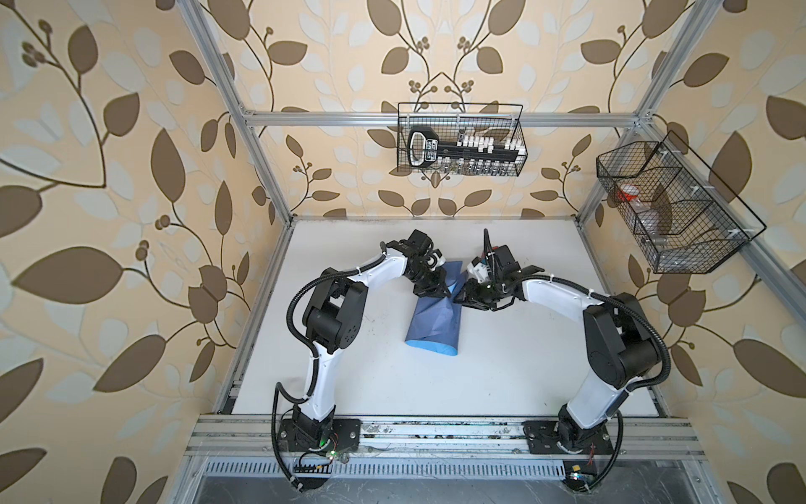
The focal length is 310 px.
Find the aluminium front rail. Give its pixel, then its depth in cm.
(213, 437), 76.4 cm
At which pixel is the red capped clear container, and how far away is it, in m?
(628, 192), 0.821 m
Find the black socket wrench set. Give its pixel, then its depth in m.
(470, 155), 0.847 m
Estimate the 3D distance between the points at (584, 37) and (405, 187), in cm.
66.3
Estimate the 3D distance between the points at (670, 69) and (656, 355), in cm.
76.8
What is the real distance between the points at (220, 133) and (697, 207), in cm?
122.5
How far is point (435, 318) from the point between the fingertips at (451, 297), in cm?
9.0
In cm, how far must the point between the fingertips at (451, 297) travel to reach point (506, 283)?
24.8
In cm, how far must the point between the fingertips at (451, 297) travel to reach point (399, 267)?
28.4
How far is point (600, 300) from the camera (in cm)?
52.9
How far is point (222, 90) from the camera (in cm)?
85.5
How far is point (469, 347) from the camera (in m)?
0.901
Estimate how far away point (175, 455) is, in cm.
72.6
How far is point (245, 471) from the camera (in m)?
0.709
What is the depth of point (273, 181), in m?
1.122
